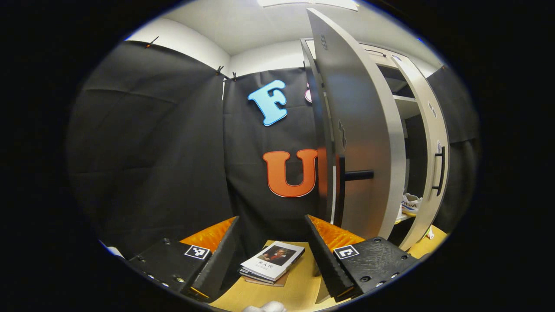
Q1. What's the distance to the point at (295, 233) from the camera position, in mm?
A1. Around 788 millimeters.

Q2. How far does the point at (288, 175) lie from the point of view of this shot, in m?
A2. The point at (288, 175) sits about 0.799 meters away.

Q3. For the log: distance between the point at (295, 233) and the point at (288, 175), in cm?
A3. Somewhere around 45.7 centimeters.

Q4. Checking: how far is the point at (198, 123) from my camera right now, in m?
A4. Roughly 0.652 meters.

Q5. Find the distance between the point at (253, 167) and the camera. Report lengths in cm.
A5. It's about 83.0 centimeters away.

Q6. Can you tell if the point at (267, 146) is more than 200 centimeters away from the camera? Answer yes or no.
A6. no

